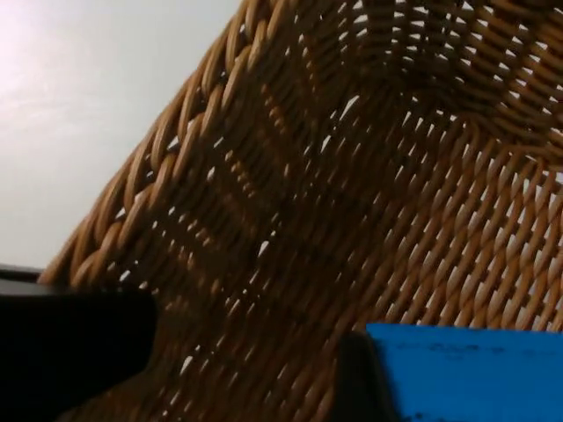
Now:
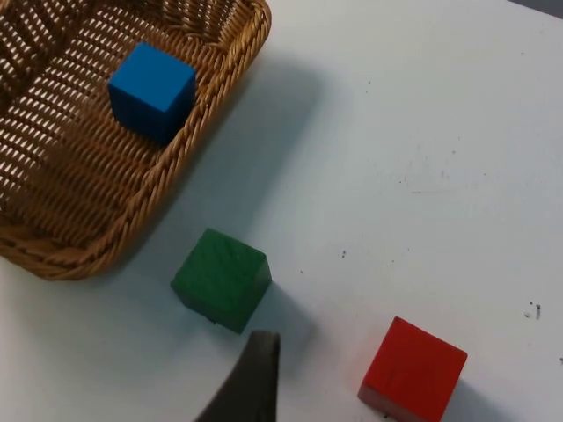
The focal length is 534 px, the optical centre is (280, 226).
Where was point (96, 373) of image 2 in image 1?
out of view
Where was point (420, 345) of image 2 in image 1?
out of view
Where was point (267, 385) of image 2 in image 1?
on the gripper
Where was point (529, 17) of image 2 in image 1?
out of view
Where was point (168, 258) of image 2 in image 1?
out of view
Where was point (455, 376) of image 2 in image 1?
out of view
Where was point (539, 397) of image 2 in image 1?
out of view
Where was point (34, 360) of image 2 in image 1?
out of view
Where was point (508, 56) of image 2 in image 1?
out of view
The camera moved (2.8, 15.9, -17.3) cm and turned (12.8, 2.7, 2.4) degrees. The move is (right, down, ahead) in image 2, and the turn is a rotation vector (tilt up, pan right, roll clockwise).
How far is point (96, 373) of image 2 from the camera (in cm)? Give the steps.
Same point in image 1: out of view, so can't triangulate
Depth: about 38.7 cm
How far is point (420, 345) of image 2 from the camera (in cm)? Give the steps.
Same point in image 1: out of view, so can't triangulate
Depth: about 33.3 cm
